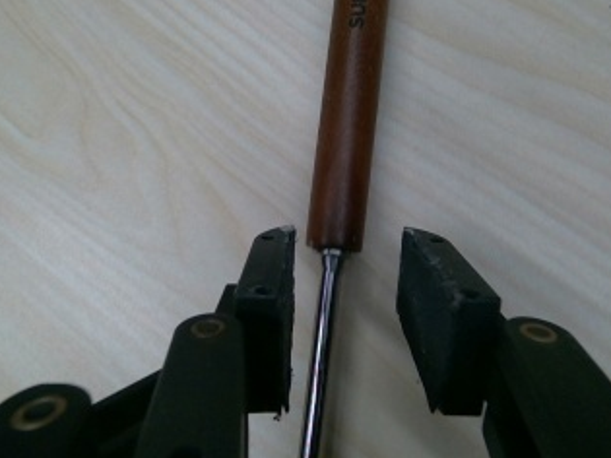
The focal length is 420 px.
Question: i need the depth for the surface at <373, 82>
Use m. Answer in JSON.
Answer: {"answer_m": 0.132}

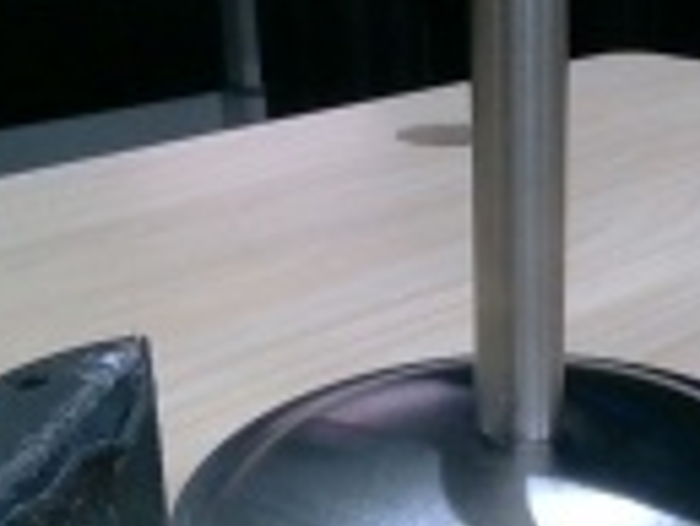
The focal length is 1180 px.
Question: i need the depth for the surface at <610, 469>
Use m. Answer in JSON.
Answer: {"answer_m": 0.242}

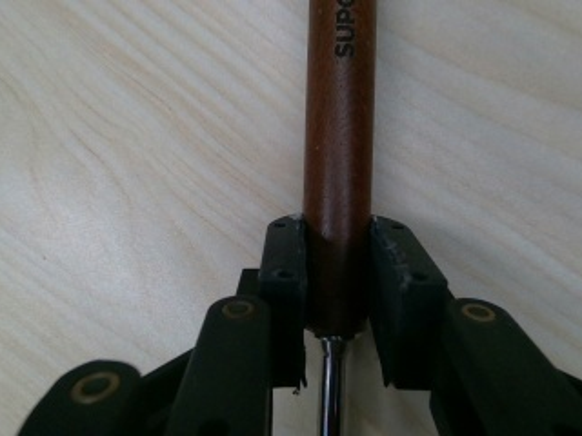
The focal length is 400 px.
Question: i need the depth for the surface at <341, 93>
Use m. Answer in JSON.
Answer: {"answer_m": 0.083}

